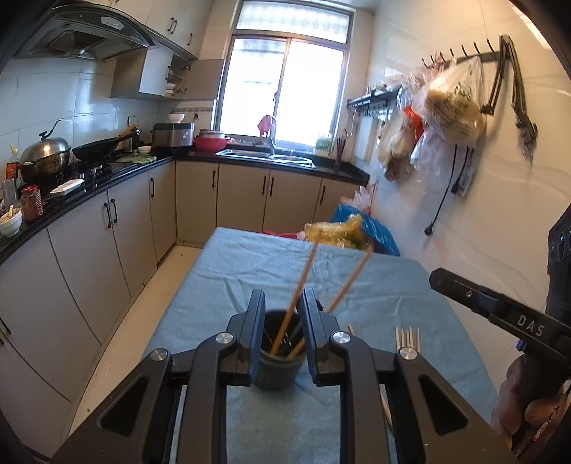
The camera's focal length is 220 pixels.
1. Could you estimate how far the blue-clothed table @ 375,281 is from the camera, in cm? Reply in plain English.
In camera coordinates, the blue-clothed table @ 375,281 has a depth of 54.5 centimeters.
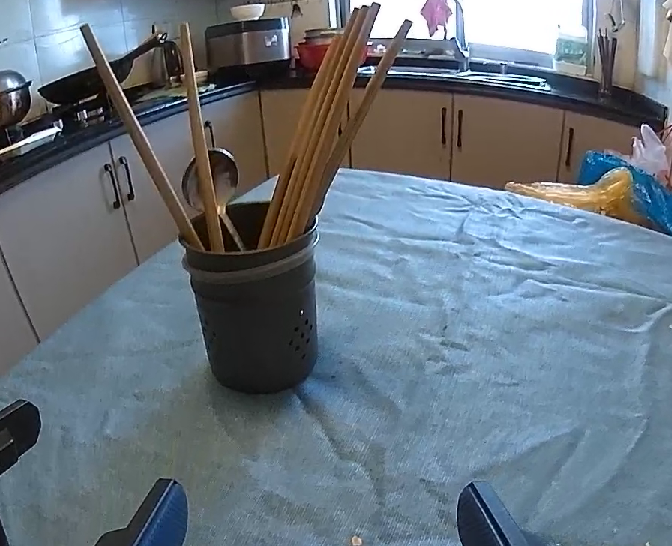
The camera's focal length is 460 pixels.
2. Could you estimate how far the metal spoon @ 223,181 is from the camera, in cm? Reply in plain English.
In camera coordinates, the metal spoon @ 223,181 has a depth of 28.2 centimeters.
